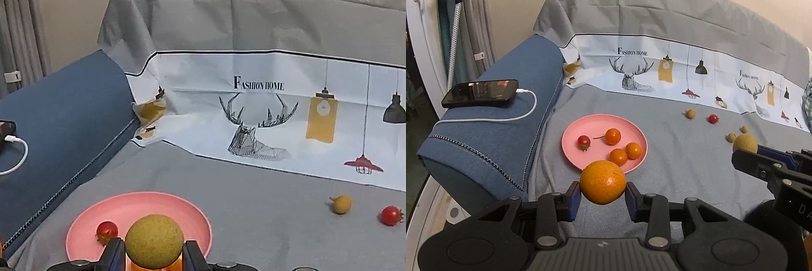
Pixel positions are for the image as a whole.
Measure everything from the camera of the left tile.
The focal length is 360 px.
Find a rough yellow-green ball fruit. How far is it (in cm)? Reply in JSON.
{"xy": [154, 241], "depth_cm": 14.2}
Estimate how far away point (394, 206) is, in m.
0.505
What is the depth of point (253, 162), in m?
0.669
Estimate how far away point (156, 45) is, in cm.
80.1
